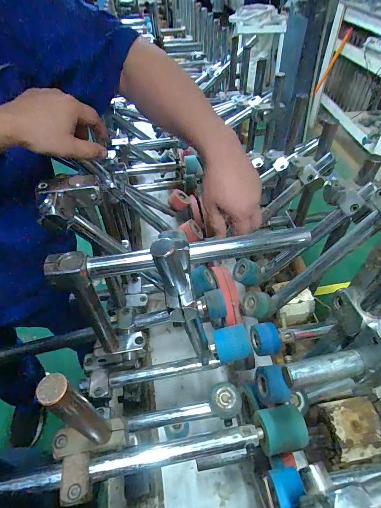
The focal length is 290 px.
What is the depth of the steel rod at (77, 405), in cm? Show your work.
Edge pixels: (41, 380), (105, 444)
True span: about 8.9 cm
Span in the image = sqrt((105 - 41)^2 + (444 - 380)^2) = 91 px
Distance = focal length * true span / span in the image = 290 * 8.9 / 91 = 28.4 cm
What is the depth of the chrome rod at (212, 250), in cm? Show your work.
Edge pixels: (87, 267), (311, 235)
True span: about 25.9 cm
Span in the image = sqrt((311 - 87)^2 + (267 - 235)^2) = 226 px
Distance = focal length * true span / span in the image = 290 * 25.9 / 226 = 33.2 cm
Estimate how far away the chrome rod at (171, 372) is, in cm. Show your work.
Edge pixels: (109, 381), (219, 360)
True span: about 18.9 cm
Span in the image = sqrt((219 - 109)^2 + (381 - 360)^2) = 112 px
Distance = focal length * true span / span in the image = 290 * 18.9 / 112 = 48.9 cm
